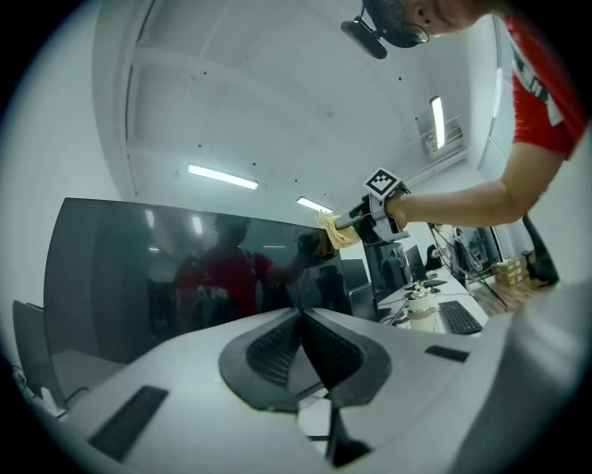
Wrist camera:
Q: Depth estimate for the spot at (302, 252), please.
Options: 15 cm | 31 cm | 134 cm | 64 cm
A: 31 cm
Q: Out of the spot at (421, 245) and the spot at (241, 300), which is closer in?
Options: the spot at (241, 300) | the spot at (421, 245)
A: the spot at (241, 300)
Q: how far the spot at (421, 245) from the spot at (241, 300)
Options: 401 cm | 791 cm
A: 401 cm
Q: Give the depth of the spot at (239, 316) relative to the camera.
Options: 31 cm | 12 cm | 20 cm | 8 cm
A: 20 cm
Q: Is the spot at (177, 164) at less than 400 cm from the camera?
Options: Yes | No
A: Yes
